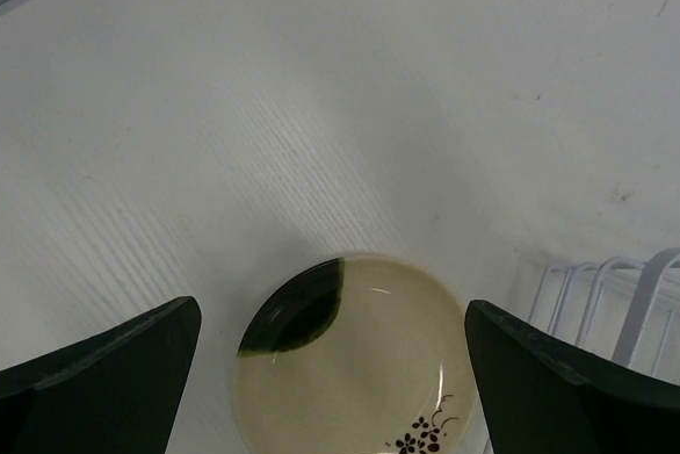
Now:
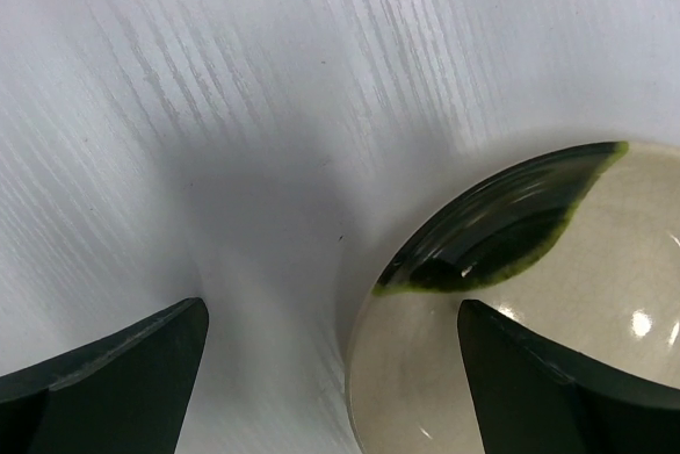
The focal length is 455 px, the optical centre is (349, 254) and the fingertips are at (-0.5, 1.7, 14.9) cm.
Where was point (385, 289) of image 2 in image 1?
[244, 353]
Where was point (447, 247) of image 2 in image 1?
[273, 325]
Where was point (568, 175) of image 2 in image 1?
[326, 275]
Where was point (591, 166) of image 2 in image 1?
[336, 268]
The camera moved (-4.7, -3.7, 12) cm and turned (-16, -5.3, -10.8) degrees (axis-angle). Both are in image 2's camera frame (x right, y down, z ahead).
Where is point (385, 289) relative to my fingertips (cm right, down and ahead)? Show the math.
Same point in image 1: (244, 353)
Lens distortion: small
Without the rotation = (244, 353) rotated by (16, 5.3, 10.8) degrees = (285, 208)
Disparity in x = 285 − 385 = -100 px
Pixels from centre = 285 − 349 = -64 px
Depth = (focal length × move right − pixels from centre × move ahead) ÷ disparity = (455 × (-4.7) − (-64) × 12) ÷ (-100) = (-2138.5 − (-768)) ÷ (-100) = -1370.5 ÷ (-100) = 13.7 cm
Right of the camera = (x − centre x) × depth ÷ focal length = (385 − 349) × 13.7 ÷ 455 = 1.1 cm
Down from the camera = (y − centre y) × depth ÷ focal length = (289 − 254) × 13.7 ÷ 455 = 1.1 cm
Offset = (right, down, depth) − fingertips = (1.1, 1.1, 13.7) − (-0.5, 1.7, 14.9) = (1.6, -0.6, -1.2) cm
Between the fingers? maybe
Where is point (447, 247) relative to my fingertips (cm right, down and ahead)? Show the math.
Same point in image 1: (273, 325)
Lens distortion: small
Without the rotation = (273, 325) rotated by (16, 5.3, 10.8) degrees = (316, 186)
Disparity in x = 316 − 447 = -131 px
Pixels from centre = 316 − 349 = -33 px
Depth = (focal length × move right − pixels from centre × move ahead) ÷ disparity = (455 × (-4.7) − (-33) × 12) ÷ (-131) = (-2138.5 − (-396)) ÷ (-131) = -1742.5 ÷ (-131) = 13.3 cm
Right of the camera = (x − centre x) × depth ÷ focal length = (447 − 349) × 13.3 ÷ 455 = 2.9 cm
Down from the camera = (y − centre y) × depth ÷ focal length = (247 − 254) × 13.3 ÷ 455 = -0.2 cm
Offset = (right, down, depth) − fingertips = (2.9, -0.2, 13.3) − (-0.5, 1.7, 14.9) = (3.4, -1.9, -1.6) cm
Between the fingers? no
